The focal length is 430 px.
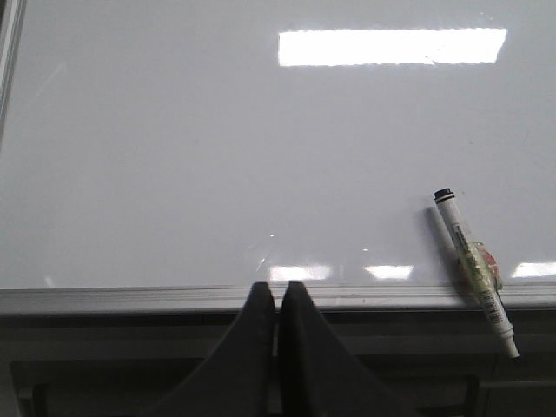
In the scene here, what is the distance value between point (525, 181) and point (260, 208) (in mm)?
225

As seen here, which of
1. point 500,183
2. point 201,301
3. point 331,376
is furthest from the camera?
point 500,183

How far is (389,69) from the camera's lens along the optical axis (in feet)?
1.273

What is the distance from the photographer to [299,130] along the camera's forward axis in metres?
0.366

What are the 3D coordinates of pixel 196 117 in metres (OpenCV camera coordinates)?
(-0.069, -0.062, 0.362)

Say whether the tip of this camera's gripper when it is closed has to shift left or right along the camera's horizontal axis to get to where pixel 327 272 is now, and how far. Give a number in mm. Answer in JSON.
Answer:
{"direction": "right", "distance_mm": 38}

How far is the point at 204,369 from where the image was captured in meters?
0.073

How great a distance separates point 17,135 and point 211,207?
167mm

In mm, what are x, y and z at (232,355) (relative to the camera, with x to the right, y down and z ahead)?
(-8, 29, 77)

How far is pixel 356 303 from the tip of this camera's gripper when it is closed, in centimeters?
22.5

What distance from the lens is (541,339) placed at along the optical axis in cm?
34.8

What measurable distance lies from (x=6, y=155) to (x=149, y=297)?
16.3cm

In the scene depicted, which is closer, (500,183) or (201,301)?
(201,301)

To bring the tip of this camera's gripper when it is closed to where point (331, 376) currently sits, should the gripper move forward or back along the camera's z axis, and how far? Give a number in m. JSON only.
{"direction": "back", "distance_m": 0.045}

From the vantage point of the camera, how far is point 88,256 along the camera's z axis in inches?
12.78

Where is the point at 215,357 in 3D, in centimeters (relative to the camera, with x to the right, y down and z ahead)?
(-1.1, 2.9, 7.6)

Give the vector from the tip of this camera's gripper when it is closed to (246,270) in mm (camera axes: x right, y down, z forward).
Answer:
(-24, 28, 214)

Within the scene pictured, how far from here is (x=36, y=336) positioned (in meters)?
0.313

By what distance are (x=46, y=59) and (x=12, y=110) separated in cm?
5.2

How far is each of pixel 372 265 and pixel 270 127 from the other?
0.141 metres

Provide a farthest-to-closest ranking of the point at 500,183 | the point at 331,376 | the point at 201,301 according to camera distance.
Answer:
the point at 500,183 → the point at 201,301 → the point at 331,376

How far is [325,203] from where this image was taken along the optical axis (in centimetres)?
34.9

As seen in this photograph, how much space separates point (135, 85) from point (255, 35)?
116 mm

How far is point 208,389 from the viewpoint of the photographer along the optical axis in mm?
66

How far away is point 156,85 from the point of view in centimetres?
36.8

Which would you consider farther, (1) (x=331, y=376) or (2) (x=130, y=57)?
(2) (x=130, y=57)

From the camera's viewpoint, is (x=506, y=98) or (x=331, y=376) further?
(x=506, y=98)
